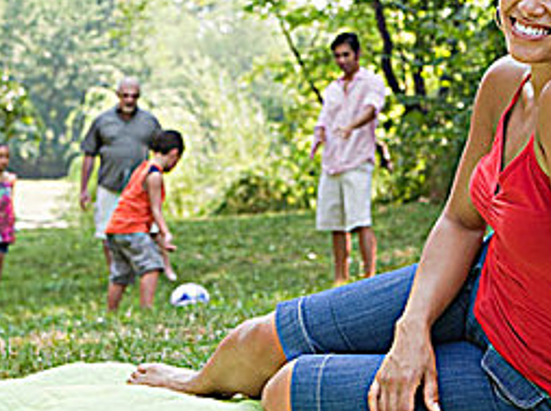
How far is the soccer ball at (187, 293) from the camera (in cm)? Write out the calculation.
Opposite edges: (169, 300), (209, 294)
Actual size ≈ 27.9 cm
Size in pixels = √((209 − 169)² + (300 − 294)²) = 40 px
Focal length ≈ 980 px
Distance from the camera = focal length × actual size / size in pixels = 980 × 27.9 / 40 = 683.5 cm
